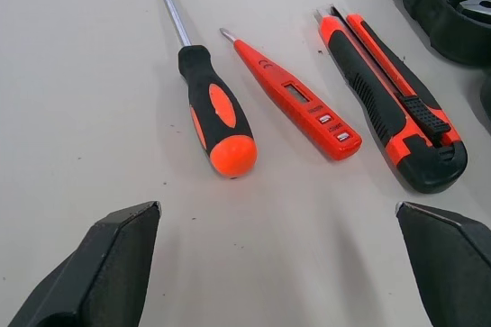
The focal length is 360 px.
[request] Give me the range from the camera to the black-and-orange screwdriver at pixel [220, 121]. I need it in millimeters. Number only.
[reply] 160
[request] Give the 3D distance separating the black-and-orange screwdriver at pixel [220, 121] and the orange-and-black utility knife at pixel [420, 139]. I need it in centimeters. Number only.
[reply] 9.7
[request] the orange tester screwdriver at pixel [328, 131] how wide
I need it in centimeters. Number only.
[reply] 1.8
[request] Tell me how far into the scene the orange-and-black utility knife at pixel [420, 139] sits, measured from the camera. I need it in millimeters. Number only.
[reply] 171
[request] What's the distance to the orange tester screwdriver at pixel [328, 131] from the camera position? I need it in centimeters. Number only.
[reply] 17.4
